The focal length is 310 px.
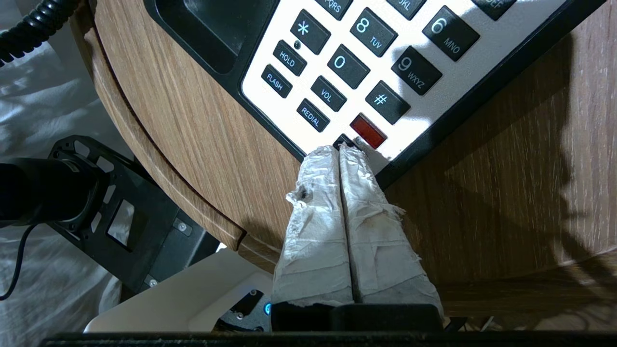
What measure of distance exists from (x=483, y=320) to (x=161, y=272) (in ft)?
1.309

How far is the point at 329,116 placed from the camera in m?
0.134

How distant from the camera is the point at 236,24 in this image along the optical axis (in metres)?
0.152

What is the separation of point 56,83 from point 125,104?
0.298 meters

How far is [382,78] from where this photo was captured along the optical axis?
0.114 m

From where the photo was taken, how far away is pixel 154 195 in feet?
1.389

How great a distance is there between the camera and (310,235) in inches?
3.31

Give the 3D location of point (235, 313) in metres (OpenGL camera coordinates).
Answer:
(-0.094, -0.181, -0.401)

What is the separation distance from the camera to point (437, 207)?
0.522ft

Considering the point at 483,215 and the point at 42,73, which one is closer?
the point at 483,215

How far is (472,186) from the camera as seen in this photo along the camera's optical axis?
149 millimetres

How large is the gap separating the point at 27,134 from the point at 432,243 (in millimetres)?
567

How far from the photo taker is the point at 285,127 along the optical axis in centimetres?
14.9

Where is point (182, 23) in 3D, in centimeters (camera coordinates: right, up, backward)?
(-6.4, 7.8, -15.9)

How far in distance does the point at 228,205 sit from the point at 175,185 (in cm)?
4.4

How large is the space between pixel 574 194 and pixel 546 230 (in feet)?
0.065

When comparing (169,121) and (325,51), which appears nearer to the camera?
(325,51)

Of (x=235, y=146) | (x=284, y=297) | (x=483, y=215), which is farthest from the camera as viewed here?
(x=235, y=146)

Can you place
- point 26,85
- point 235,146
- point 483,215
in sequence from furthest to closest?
point 26,85, point 235,146, point 483,215

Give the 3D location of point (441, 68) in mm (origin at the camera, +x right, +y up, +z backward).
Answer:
(44, 35, -102)

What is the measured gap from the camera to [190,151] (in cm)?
21.7

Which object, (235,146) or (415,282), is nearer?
(415,282)

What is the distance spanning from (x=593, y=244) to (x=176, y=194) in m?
0.241
